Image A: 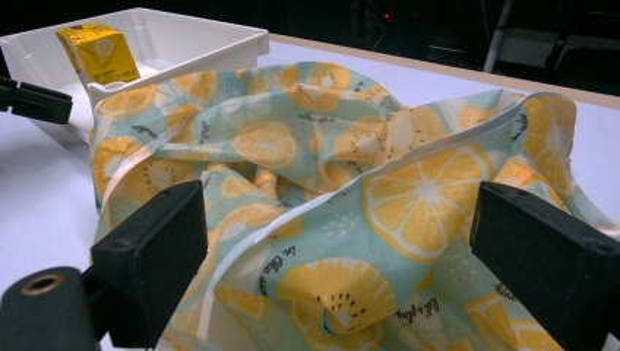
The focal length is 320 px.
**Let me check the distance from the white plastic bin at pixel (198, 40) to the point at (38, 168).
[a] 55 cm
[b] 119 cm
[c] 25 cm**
c

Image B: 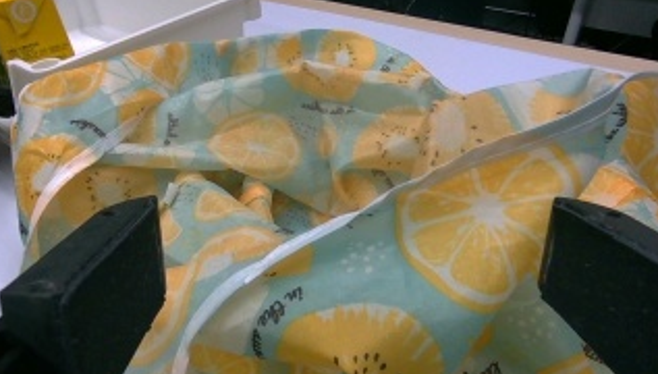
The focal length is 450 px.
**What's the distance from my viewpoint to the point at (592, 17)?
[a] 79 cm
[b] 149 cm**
b

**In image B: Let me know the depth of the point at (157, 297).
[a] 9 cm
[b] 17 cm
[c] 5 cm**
a

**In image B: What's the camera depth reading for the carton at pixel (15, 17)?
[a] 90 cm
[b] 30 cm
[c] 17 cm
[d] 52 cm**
b

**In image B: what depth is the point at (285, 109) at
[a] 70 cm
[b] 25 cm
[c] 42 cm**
b

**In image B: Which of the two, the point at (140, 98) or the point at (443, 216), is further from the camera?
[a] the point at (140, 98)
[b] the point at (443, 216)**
a

